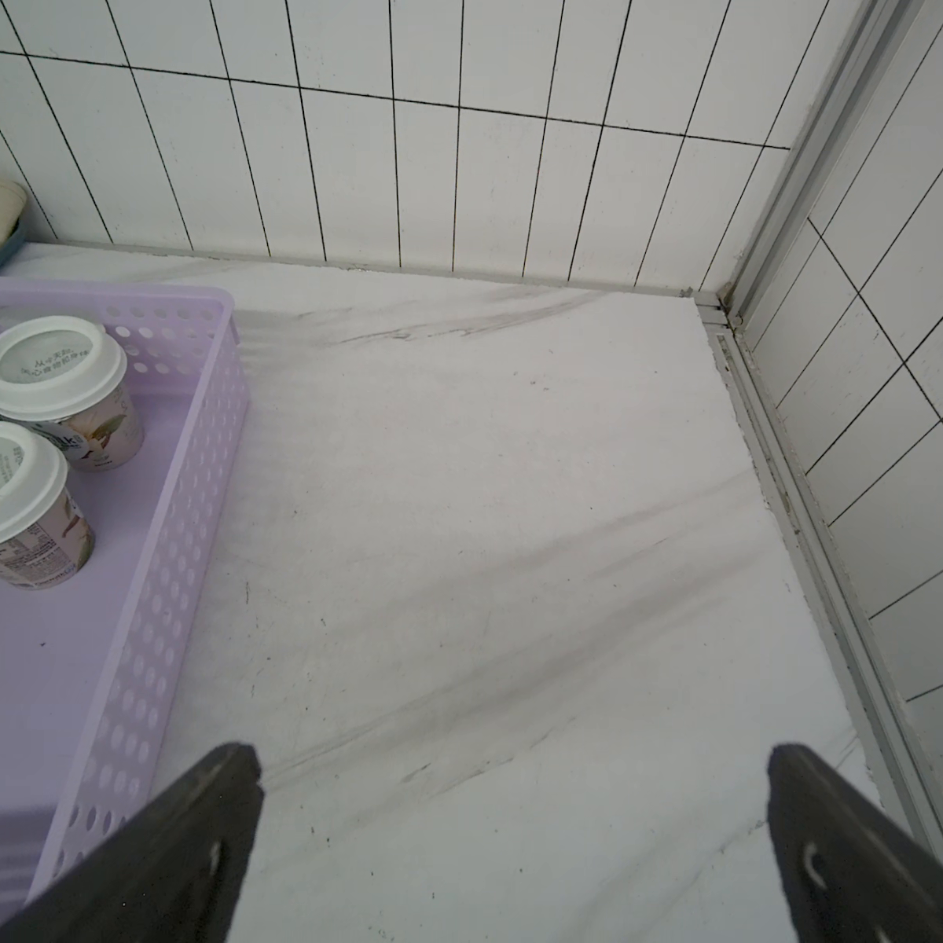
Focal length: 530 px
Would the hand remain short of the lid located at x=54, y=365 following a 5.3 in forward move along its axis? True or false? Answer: true
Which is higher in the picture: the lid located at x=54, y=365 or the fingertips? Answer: In the picture, the lid located at x=54, y=365 appears higher than the fingertips.
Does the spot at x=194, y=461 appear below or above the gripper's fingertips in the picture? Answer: In the picture, the spot at x=194, y=461 is above the gripper's fingertips.
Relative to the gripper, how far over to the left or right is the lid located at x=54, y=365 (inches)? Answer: From here, 11.1 in left.
